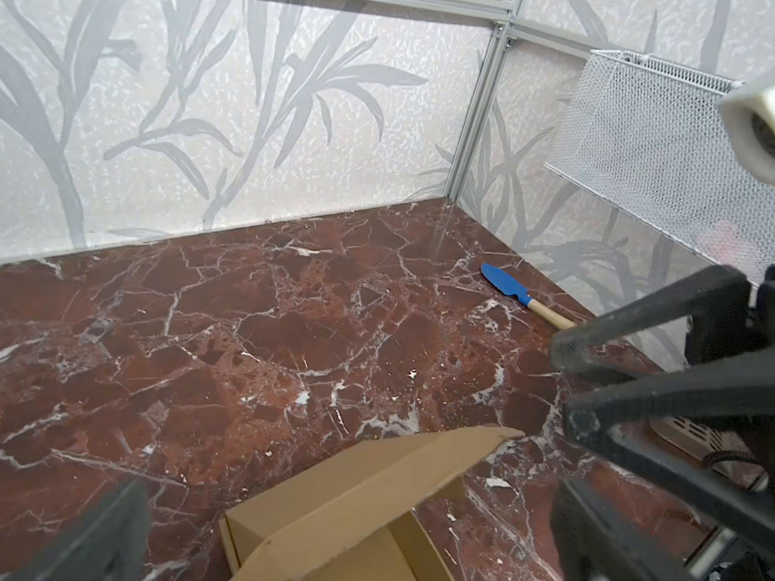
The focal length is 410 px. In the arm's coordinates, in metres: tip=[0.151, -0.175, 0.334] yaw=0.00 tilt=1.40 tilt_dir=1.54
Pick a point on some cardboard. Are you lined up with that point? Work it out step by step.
Cardboard: pixel (334, 580)
Going straight down, the gripper lands: below the image
Error right in the image ≈ 0.047 m
Error up in the image ≈ 0.097 m
Image right, in the arm's axes = (cos(yaw), sin(yaw)) = (cos(0.00), sin(0.00)) = (1.000, 0.000)
Image up, in the arm's axes = (-sin(yaw), cos(yaw)) = (0.000, 1.000)
Move = error right × image right + error up × image up = 0.047 × (1.000, 0.000) + 0.097 × (0.000, 1.000) = (0.047, 0.097) m
Target = tip + move = (0.151, -0.175) + (0.047, 0.097) = (0.198, -0.078) m
Length of the move = √(0.047² + 0.097²) = 0.108 m
Lined up (within 0.02 m)? 0.108 ≥ 0.02, so no
